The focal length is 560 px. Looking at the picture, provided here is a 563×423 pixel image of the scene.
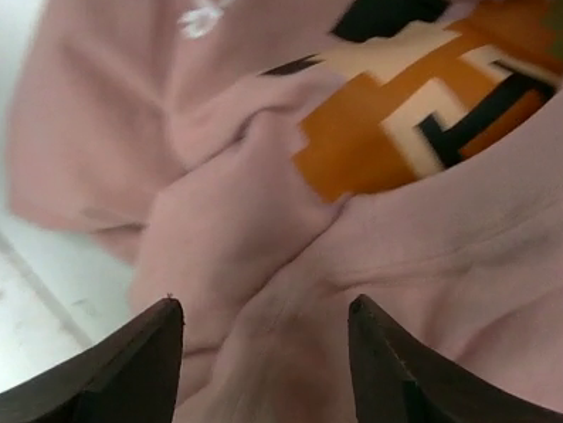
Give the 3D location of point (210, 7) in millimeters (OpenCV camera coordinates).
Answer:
(-22, -63, 177)

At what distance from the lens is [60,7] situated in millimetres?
180

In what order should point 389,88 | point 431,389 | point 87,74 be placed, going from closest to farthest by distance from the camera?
1. point 431,389
2. point 389,88
3. point 87,74

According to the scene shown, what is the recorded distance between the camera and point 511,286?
144mm

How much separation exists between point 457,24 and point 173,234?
11.4cm

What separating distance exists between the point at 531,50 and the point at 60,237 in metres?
0.212

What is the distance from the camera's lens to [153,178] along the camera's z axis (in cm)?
18.8

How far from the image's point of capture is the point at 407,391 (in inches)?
3.30

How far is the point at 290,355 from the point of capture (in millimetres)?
165

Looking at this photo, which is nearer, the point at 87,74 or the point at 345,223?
the point at 345,223

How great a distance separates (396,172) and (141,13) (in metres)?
0.095

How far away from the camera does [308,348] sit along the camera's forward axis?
0.540 feet

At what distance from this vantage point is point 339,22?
7.50 inches

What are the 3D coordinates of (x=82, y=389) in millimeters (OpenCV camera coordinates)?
(-31, 28, 85)

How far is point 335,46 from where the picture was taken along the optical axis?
18.0 cm

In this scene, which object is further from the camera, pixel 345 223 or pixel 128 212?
pixel 128 212

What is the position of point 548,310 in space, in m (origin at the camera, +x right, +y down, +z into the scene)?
(0.071, 0.026, 0.146)

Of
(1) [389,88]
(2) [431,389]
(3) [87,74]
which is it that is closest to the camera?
(2) [431,389]

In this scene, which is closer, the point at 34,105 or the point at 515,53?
the point at 515,53

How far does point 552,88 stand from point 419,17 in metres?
0.051

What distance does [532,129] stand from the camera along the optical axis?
0.138 m

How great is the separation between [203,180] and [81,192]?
2.07 inches

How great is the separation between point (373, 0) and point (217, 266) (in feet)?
0.336
